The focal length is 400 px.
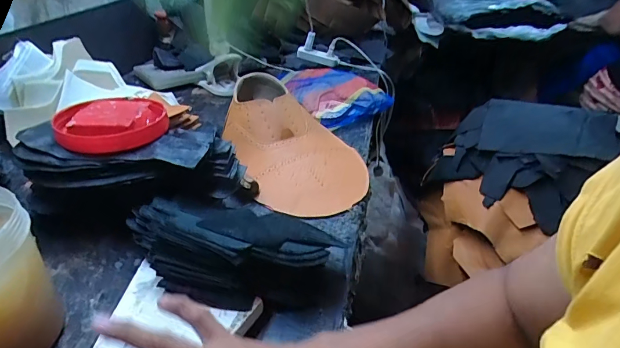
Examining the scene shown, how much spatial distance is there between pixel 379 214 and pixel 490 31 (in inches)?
25.22

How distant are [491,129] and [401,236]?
1.633 ft

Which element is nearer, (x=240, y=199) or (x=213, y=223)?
(x=213, y=223)

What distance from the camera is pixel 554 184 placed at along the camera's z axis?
2.774ft

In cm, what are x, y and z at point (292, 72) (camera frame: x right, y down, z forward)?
(-4.1, -23.7, 93.6)

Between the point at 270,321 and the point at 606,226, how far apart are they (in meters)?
0.28

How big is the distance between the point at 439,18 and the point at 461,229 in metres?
0.68

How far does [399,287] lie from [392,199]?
0.26 m

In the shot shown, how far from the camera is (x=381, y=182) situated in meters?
1.19

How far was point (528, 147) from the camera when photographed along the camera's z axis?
881 millimetres

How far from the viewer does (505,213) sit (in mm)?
865

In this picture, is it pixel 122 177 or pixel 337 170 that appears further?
pixel 337 170

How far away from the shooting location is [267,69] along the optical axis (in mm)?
926

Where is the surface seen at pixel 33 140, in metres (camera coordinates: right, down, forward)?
(-0.304, -0.037, 0.443)

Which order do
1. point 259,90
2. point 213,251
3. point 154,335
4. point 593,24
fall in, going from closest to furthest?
point 154,335
point 213,251
point 259,90
point 593,24

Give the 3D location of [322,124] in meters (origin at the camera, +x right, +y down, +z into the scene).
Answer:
(0.022, -0.085, 0.699)

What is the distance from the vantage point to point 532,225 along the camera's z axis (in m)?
0.84

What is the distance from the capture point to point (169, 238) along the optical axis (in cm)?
36.2

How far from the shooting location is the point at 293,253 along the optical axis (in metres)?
0.37

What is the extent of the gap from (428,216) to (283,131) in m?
0.60

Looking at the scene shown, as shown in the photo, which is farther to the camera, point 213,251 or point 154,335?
point 213,251

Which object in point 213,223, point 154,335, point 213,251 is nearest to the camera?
point 154,335

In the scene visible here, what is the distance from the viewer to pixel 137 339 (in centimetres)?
26.9
